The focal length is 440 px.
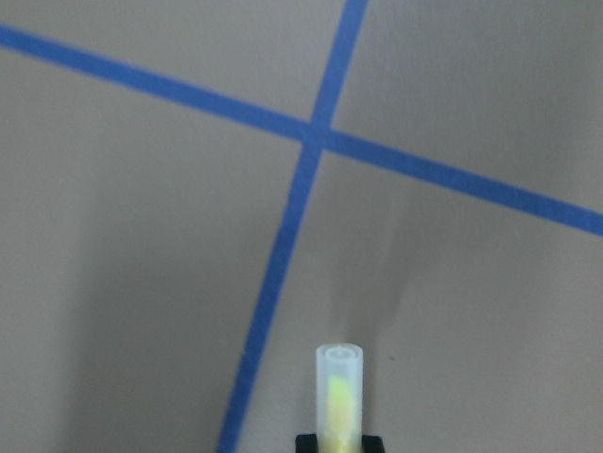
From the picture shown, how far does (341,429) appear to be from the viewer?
17.6 centimetres

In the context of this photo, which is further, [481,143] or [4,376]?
[4,376]

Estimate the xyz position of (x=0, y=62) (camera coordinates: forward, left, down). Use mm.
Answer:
(244, 170, -92)

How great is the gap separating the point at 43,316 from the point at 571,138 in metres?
0.306

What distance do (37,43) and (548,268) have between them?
0.305 meters

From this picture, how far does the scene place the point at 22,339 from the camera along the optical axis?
0.820ft

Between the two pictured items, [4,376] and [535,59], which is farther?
[4,376]

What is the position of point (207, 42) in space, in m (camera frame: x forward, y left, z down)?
(0.237, 0.051, -0.100)

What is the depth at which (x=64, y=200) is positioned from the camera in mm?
245

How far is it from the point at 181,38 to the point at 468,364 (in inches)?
9.30

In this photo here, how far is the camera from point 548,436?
0.775ft

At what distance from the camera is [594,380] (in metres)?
0.233

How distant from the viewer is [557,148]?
22.9 centimetres

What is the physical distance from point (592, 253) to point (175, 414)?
9.59 inches

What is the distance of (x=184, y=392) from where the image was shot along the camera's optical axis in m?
0.245

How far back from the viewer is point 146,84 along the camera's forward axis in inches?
9.39

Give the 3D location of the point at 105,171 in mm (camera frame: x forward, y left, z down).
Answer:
(243, 109, -31)

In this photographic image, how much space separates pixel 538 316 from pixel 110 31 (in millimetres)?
280

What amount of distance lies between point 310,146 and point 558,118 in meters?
0.131

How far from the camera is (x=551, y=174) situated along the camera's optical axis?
230mm
